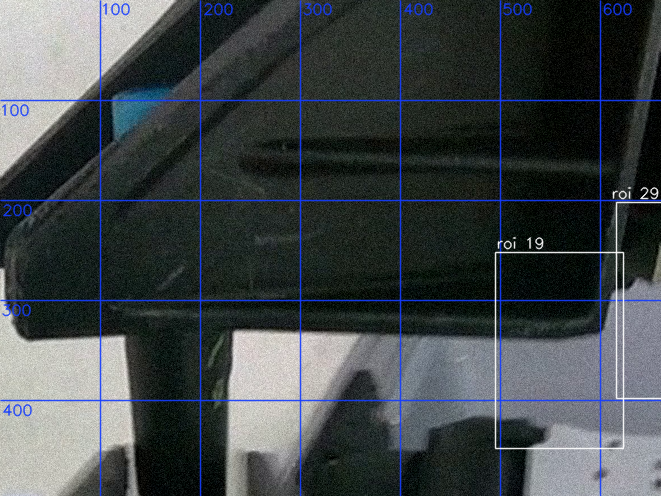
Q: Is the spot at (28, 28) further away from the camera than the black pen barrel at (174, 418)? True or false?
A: true
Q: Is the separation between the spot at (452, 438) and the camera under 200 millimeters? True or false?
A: false
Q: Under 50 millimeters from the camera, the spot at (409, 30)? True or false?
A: false
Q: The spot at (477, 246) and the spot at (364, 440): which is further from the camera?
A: spot at (364, 440)
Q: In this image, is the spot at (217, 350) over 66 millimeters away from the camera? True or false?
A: true
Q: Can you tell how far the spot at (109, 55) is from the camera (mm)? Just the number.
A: 425
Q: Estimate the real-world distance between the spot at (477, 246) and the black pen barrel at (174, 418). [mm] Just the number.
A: 48
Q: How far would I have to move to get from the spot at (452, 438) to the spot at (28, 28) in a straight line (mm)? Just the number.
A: 320
